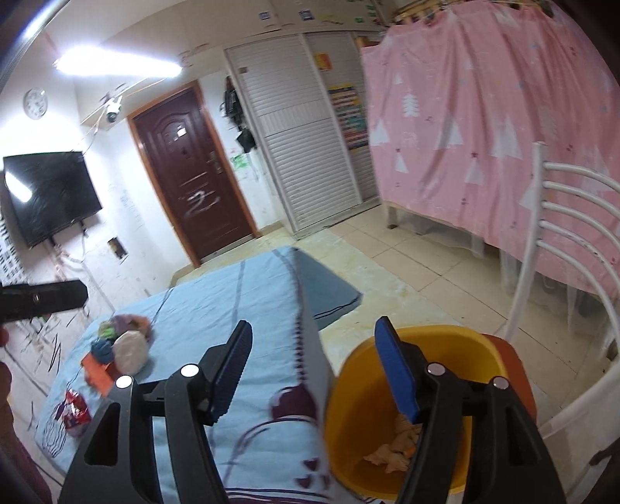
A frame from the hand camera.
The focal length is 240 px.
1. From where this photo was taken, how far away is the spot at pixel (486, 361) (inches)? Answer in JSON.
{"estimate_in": 8.7}
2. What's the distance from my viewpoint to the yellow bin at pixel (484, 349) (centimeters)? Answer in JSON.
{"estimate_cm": 22.6}
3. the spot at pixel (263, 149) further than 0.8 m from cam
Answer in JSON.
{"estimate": true}
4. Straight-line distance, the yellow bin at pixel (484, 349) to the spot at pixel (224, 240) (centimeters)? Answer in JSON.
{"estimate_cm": 275.3}
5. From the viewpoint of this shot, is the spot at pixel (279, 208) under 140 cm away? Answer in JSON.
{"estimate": false}
